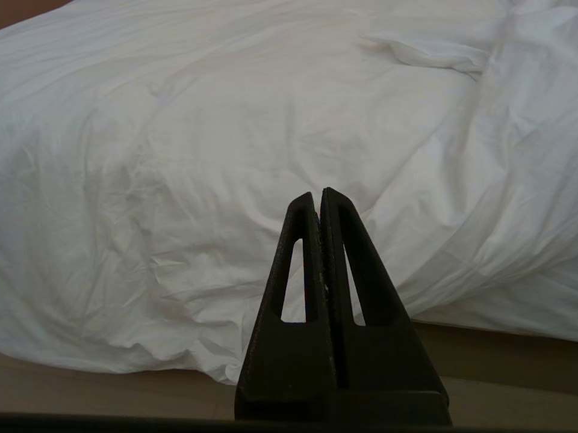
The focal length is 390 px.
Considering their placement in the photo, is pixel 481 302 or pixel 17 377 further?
pixel 17 377

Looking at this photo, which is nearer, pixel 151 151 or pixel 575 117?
pixel 575 117

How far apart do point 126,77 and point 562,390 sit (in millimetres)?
1027

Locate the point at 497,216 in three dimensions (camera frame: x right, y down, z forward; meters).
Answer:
(0.223, 0.000, 0.418)

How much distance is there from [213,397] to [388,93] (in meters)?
0.700

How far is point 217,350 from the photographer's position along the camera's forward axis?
0.518 meters

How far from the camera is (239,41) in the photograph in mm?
714

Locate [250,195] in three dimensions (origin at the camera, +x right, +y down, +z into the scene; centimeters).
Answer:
(-4.7, -2.6, 48.2)

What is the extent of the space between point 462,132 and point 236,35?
0.494 meters

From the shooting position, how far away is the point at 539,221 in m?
0.418

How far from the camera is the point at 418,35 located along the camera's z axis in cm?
64.6

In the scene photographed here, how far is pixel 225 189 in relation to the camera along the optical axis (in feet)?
1.592

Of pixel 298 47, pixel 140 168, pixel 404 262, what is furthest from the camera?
pixel 298 47

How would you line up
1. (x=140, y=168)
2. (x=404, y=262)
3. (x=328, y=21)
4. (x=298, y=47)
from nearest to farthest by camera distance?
1. (x=404, y=262)
2. (x=140, y=168)
3. (x=298, y=47)
4. (x=328, y=21)

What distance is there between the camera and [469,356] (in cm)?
86.2

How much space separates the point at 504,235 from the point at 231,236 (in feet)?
0.999

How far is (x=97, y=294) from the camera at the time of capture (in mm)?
559

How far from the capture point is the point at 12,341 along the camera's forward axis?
2.175 feet

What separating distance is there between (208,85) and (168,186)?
0.534ft

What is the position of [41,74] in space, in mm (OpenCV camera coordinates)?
(-393, -227, 618)

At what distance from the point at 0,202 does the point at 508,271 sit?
68.9 centimetres

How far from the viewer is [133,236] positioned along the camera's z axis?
1.674 ft

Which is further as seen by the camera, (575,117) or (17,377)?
(17,377)
